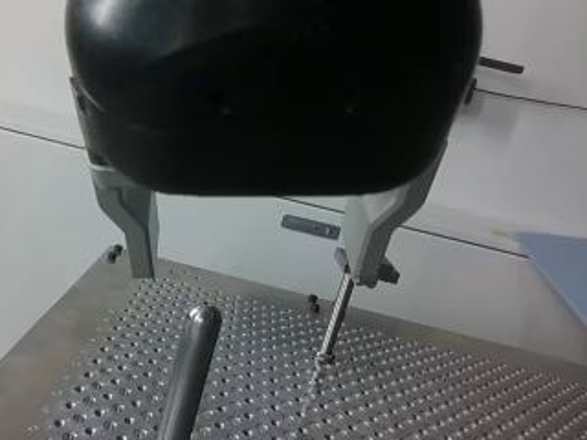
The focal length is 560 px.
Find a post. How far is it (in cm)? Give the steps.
Pixel: (193, 367)
Endpoints: (173, 368), (207, 377)
Span in the image = √((207 - 173)² + (377 - 368)²) = 35 px
Real span ≈ 1.1 cm
Depth = focal length × real span / span in the image = 560 × 1.1 / 35 = 17.6 cm
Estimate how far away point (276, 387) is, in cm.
45.3
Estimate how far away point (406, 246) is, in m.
1.11
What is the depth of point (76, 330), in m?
0.46
